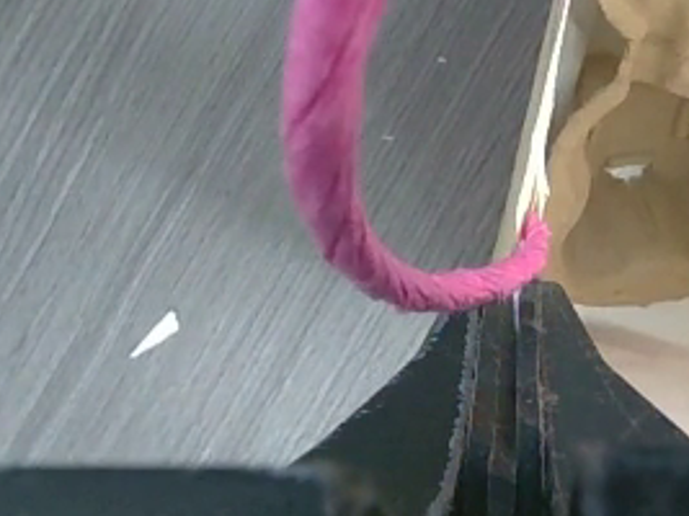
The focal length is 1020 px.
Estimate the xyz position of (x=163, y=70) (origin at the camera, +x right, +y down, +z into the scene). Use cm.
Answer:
(-6.2, -6.6, 36.8)

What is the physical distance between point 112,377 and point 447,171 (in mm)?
142

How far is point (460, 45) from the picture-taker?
0.369 meters

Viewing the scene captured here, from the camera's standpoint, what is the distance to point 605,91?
297 mm

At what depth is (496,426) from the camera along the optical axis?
89 mm

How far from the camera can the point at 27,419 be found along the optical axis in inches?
15.44

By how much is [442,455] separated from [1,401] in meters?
0.336

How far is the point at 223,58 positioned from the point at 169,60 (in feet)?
0.060

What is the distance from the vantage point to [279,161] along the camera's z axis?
0.377 metres

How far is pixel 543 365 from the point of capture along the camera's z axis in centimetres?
10.3

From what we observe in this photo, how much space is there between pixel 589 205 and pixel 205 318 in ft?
0.477

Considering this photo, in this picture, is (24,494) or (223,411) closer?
(24,494)

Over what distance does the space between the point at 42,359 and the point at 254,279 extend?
0.078m

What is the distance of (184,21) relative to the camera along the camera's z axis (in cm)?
36.5

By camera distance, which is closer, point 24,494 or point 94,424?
point 24,494

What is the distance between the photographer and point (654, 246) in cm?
34.8

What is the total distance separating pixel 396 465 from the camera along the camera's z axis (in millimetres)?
80

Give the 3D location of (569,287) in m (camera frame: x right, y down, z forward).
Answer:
(0.076, 0.010, 0.341)

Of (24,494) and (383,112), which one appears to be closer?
(24,494)

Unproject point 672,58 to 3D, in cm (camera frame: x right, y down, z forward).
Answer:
(9.6, -5.9, 28.6)

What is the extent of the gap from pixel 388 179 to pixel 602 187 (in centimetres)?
7.9
